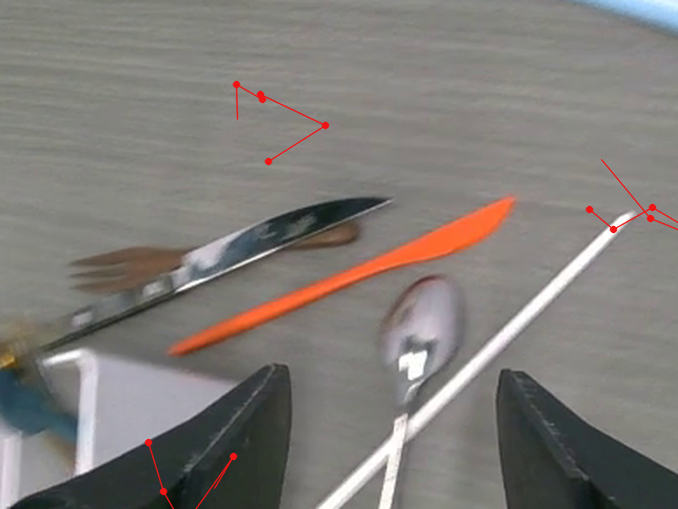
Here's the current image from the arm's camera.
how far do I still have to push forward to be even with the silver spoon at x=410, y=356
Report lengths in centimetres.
10.3
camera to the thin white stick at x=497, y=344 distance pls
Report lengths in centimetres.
30.9
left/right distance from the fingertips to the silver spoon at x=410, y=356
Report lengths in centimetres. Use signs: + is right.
0.6
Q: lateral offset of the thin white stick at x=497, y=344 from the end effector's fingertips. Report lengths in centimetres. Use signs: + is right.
4.5
